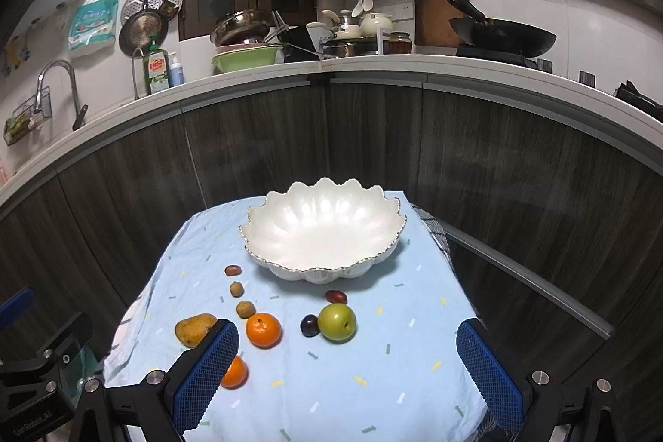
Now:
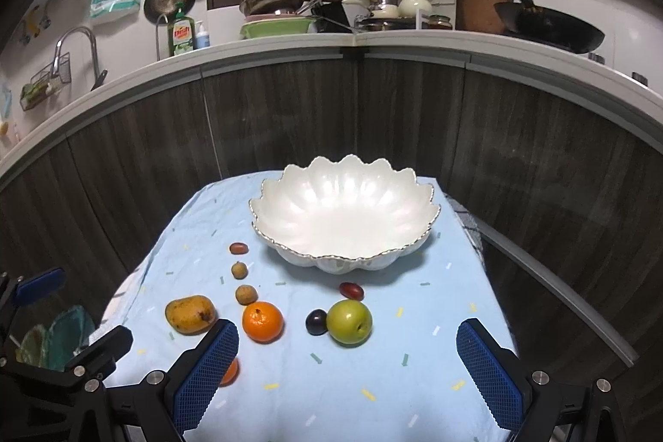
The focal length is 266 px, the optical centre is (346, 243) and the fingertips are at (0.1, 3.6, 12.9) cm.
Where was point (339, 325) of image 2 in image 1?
[329, 324]
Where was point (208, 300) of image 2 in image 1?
[213, 317]
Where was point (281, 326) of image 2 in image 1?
[280, 333]
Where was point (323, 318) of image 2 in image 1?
[314, 321]
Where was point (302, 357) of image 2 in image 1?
[301, 356]
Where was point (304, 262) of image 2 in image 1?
[293, 277]
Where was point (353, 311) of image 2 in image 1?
[340, 312]
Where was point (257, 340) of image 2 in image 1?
[260, 346]
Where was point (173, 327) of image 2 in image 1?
[184, 343]
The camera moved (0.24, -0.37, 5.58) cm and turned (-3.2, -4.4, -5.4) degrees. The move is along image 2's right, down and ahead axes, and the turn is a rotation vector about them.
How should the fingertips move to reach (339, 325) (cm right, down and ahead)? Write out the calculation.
Match in image 1: (329, 324)
Lens distortion: small
With the camera's turn undone = (329, 324) rotated by (3.2, 4.4, 5.4) degrees = (343, 307)
Parallax in y = 307 - 325 = -18 px
Pixels from centre = 307 - 243 = 64 px
Depth = (focal length * move down - pixels from centre * move ahead) / parallax = (266 * (-0.37) - 64 * 5.58) / (-18) = (-98.42 - 357.12) / (-18) = -455.54 / (-18) = 25.3 cm
Right of the camera: about -0.7 cm
Down from the camera: about 8.0 cm
From the fingertips = (right, down, depth) - fingertips = (-0.7, 8.0, 25.3) - (0.1, 3.6, 12.9) = (-0.8, 4.4, 12.4) cm
Between the fingers? no
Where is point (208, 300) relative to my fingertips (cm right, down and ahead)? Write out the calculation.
Match in image 1: (213, 317)
Lens distortion: too large to triangulate
Depth: about 28.8 cm
Right of the camera: about -16.9 cm
Down from the camera: about 6.9 cm
From the fingertips = (right, down, depth) - fingertips = (-16.9, 6.9, 28.8) - (0.1, 3.6, 12.9) = (-17.0, 3.3, 15.9) cm
Between the fingers? no
